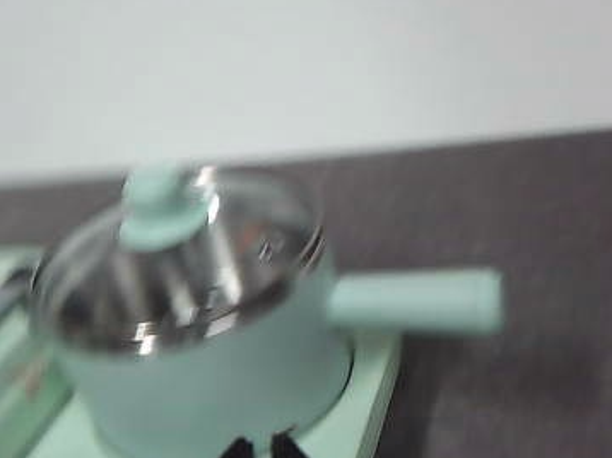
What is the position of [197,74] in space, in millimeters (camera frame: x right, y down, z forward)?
(-115, -164, 822)

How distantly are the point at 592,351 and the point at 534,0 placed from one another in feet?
1.14

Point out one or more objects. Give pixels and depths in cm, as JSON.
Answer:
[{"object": "small knob", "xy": [154, 205], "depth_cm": 37.2}]

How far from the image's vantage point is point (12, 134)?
0.93 metres

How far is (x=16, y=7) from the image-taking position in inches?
32.99

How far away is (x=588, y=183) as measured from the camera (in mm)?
649

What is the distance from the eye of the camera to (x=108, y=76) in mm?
852

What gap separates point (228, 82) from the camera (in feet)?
2.69

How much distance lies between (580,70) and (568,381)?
355 millimetres

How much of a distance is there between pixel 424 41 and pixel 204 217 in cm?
42.5

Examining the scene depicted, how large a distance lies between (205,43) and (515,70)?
1.003 feet

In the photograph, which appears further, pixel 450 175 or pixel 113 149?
pixel 113 149

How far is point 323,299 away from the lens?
1.226ft

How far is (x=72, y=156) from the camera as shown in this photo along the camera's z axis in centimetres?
92.4

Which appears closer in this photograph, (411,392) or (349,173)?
(411,392)

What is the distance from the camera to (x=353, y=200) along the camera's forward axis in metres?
0.71

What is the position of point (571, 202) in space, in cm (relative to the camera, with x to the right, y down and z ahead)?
(20.9, -2.0, 62.8)

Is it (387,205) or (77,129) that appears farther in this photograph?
(77,129)
